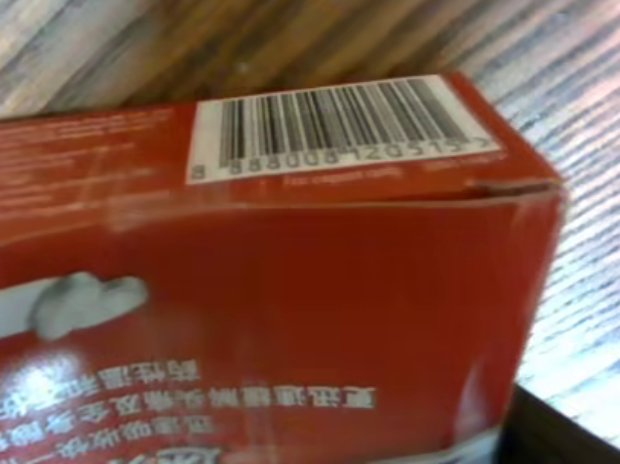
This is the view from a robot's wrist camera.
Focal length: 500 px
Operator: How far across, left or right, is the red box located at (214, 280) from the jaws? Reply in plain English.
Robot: Best guess: 0.002 m left.
